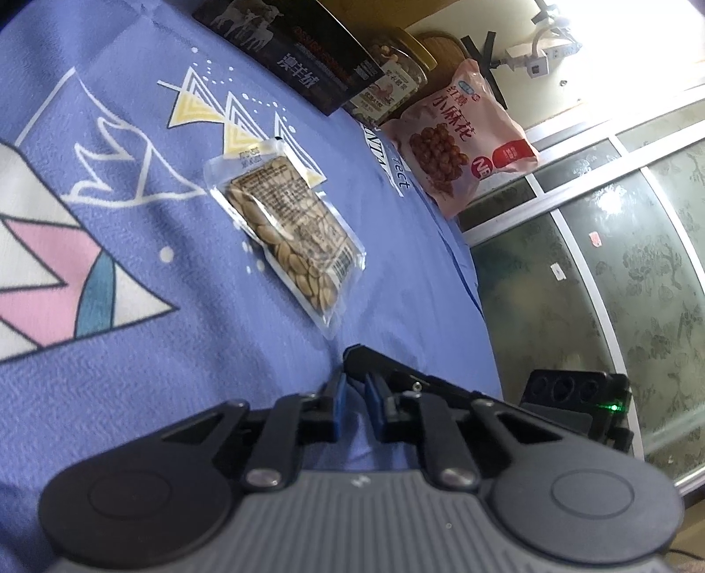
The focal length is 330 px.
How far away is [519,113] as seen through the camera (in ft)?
1.975

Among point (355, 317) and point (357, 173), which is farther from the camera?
point (357, 173)

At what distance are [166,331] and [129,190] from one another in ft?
0.184

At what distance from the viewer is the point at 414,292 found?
0.304 metres

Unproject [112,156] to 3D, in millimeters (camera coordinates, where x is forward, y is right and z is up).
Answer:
(90, -94, 56)

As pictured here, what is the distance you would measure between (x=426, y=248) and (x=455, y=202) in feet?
0.759

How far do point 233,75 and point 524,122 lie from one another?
0.710 m

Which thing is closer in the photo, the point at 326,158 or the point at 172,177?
the point at 172,177

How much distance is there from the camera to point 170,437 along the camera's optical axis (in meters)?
0.069

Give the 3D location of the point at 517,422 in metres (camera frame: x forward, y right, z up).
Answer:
(0.083, 0.046, -0.035)

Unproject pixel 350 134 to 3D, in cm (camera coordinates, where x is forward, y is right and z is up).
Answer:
(36.1, -1.0, 20.3)

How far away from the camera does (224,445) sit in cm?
7.0

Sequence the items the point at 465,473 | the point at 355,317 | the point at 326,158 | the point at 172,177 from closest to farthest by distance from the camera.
the point at 465,473 < the point at 172,177 < the point at 355,317 < the point at 326,158

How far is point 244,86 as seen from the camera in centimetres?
19.4

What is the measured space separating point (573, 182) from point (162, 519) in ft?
2.651

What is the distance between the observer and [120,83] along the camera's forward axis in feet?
0.319

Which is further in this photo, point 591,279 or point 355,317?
point 591,279

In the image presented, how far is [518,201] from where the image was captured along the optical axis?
2.244 ft

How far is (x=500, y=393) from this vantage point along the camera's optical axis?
1.647 ft

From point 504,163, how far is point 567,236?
0.228 meters

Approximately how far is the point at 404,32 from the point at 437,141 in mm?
203

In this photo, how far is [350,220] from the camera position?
246mm

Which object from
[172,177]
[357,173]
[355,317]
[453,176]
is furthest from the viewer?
[453,176]
